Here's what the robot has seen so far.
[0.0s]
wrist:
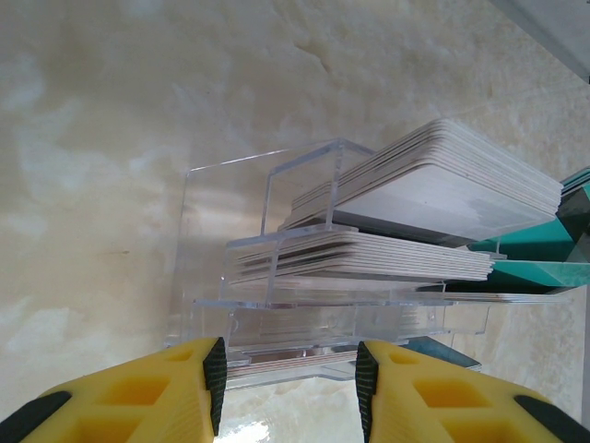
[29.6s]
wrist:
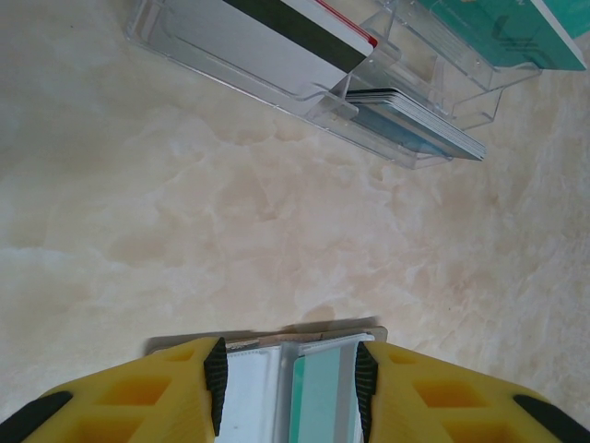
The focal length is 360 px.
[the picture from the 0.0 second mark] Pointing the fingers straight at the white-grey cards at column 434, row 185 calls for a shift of three centimetres to the right and four centimetres up.
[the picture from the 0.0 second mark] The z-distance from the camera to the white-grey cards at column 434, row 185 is nine centimetres.
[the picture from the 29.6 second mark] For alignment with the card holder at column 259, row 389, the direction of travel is left.
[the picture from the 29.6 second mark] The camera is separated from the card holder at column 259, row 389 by twenty centimetres.
